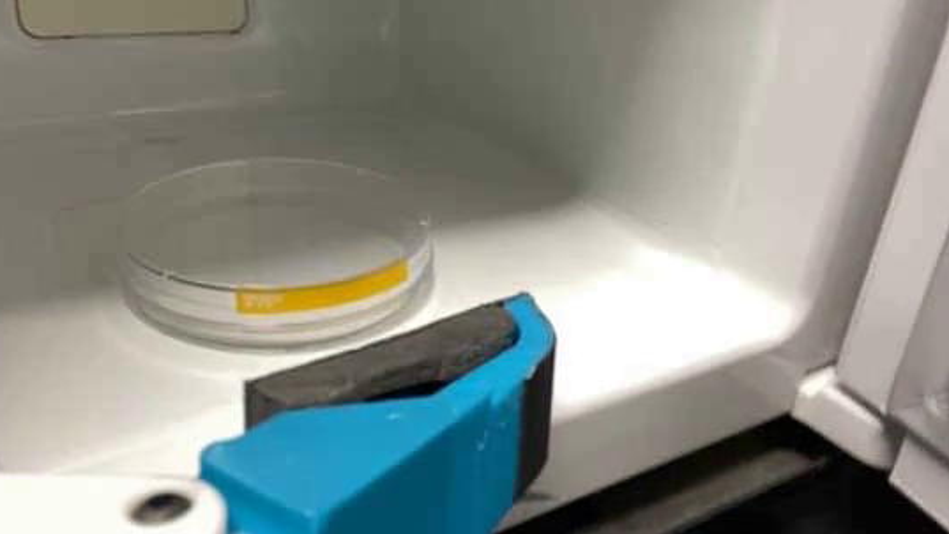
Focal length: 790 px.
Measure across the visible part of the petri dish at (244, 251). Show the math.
Real span: about 8.7 cm
Opposite edges: (121, 251), (430, 251)
Span in pixels = 430 - 121 = 309 px
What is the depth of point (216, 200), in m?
0.28
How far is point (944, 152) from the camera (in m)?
0.20
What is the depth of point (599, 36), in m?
0.30
